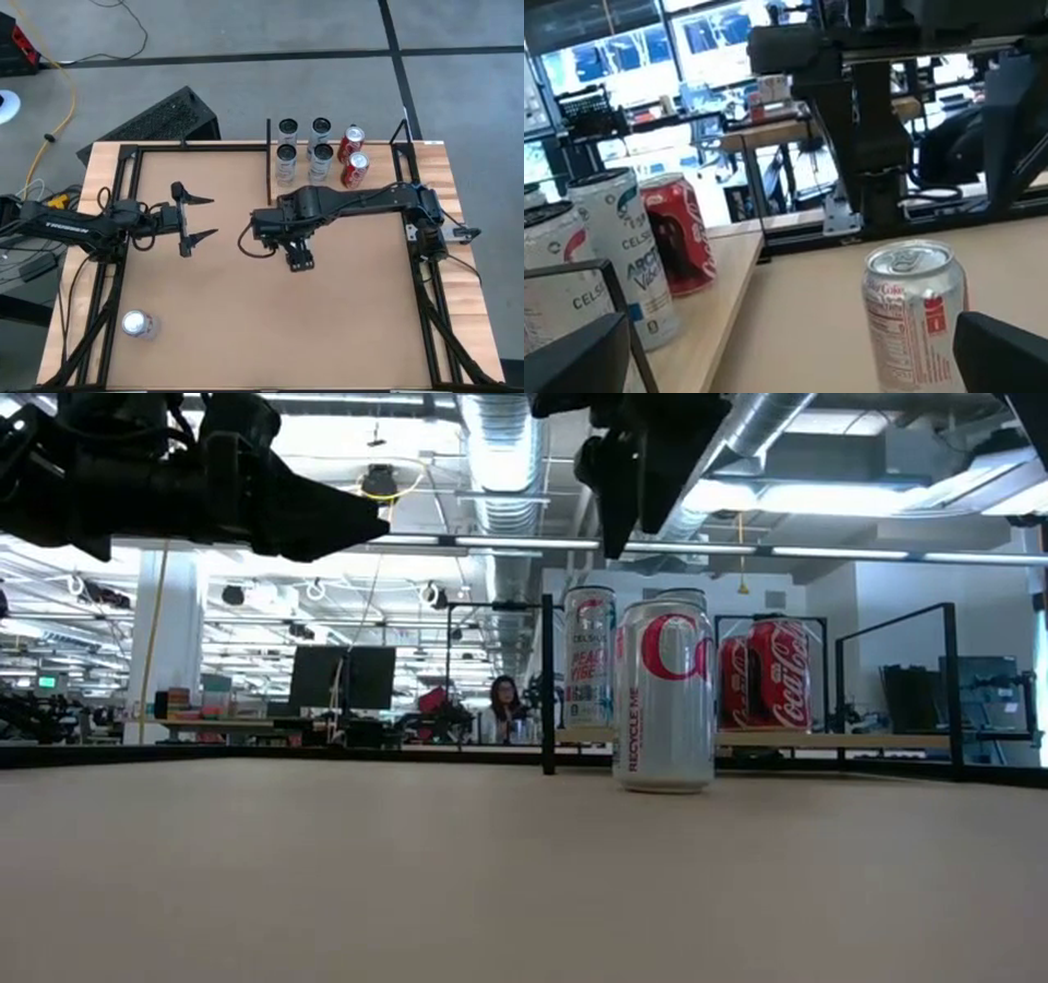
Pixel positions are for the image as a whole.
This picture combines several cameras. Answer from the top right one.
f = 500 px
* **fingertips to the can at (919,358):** 232 millimetres
